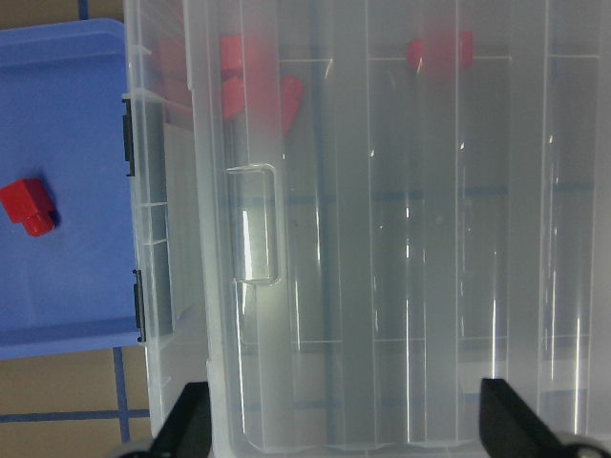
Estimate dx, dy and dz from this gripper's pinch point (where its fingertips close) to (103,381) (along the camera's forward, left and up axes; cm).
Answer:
(33.9, 24.5, -11.5)

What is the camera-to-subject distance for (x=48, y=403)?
50.3 cm

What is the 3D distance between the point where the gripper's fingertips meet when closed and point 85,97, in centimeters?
43.8

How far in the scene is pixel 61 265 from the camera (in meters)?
0.484

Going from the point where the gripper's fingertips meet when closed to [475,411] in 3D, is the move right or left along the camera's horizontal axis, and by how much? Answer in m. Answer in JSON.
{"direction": "right", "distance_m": 0.107}

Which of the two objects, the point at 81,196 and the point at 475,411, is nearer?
the point at 475,411

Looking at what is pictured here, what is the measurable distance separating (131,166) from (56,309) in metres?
0.295

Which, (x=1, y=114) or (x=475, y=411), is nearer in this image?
(x=475, y=411)

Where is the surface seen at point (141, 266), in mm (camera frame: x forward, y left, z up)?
(291, 111, -25)

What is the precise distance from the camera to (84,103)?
0.464 meters

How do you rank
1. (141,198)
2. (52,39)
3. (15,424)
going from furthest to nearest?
(15,424) → (52,39) → (141,198)

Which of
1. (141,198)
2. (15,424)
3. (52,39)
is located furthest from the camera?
(15,424)

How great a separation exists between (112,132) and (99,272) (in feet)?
0.502

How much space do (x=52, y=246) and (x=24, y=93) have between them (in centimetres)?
16.5

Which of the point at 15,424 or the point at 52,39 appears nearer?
the point at 52,39

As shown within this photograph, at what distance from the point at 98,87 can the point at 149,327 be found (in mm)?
292

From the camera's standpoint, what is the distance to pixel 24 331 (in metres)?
0.491

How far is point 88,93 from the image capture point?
46.3cm

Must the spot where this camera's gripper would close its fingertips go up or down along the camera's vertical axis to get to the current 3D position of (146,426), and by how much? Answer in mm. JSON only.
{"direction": "down", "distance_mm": 170}

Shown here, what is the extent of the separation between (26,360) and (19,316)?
0.168 feet

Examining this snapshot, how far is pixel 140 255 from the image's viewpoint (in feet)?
0.950

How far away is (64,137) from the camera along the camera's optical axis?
1.537 feet

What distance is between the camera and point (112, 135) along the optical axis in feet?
1.536

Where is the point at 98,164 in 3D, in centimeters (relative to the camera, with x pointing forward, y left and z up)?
(47.2, 22.5, 6.8)

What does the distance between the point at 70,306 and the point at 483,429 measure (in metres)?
0.474

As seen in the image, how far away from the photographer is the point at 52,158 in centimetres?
47.1

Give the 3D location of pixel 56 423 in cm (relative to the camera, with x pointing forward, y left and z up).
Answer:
(50.7, 29.2, -22.5)
